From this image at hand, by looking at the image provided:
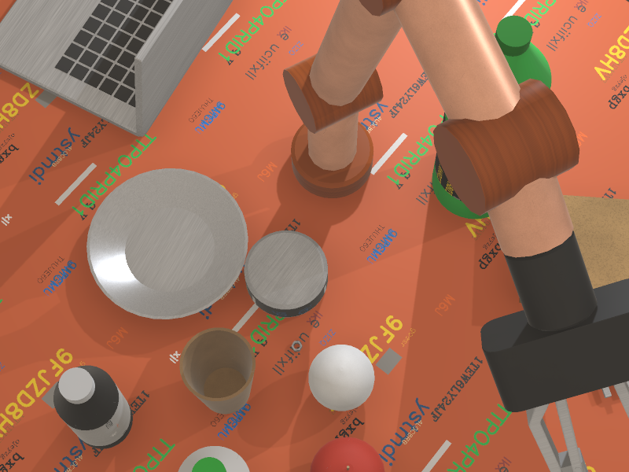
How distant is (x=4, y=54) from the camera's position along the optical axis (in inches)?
53.38

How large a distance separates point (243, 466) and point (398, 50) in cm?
51.9

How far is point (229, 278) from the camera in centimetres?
125.0

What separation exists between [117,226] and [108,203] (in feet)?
0.085

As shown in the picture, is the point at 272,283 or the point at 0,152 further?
the point at 0,152

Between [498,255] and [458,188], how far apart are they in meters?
0.465

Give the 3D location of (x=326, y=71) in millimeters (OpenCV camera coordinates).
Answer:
(10, -140, 1044)

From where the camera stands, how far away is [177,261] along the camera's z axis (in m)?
1.275

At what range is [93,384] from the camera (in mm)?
1090

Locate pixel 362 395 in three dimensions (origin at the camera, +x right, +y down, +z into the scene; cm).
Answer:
(4.7, 15.3, 117.9)

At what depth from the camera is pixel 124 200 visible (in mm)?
1286

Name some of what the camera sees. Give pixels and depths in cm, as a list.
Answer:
- ball (341,377): 116.7 cm
- cup (218,369): 123.3 cm

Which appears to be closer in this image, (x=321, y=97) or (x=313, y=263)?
(x=321, y=97)

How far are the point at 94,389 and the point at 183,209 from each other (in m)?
0.267

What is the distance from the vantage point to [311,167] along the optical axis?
1.278 meters

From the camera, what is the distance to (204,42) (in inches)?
53.58

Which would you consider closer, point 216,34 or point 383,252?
point 383,252

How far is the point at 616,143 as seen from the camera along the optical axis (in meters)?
1.323
